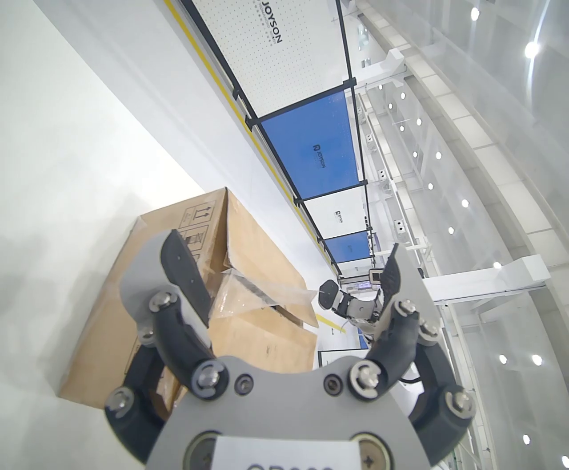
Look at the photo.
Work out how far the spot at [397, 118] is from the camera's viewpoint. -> The depth is 250.8 inches.
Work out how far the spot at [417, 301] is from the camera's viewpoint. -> The depth is 3.3 inches.
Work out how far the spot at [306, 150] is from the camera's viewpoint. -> The depth is 95.8 inches.
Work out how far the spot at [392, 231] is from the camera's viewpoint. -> The depth is 227.6 inches.
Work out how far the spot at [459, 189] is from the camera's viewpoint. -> The depth is 194.2 inches.
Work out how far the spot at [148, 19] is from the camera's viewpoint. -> The depth is 44.3 inches.
